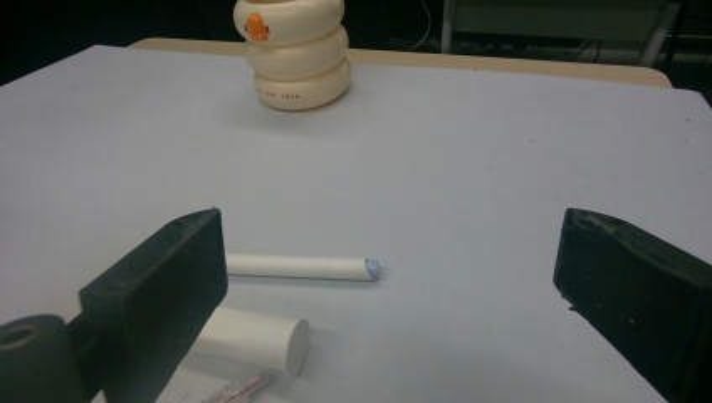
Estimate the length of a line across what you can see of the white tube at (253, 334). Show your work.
Physical span ≈ 2.1 cm
Endpoints: (247, 362), (259, 315)
Span in the image = √((259 - 247)² + (362 - 315)²) = 49 px
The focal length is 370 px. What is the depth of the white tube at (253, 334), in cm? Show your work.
Distance from the camera = focal length · physical span / span in the image = 370 · 2.1 / 49 = 15.9 cm
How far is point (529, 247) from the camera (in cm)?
21.8
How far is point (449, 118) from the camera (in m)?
0.33
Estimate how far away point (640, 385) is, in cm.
15.9
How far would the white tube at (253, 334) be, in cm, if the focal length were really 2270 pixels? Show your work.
Distance from the camera = focal length · physical span / span in the image = 2270 · 2.1 / 49 = 97.3 cm
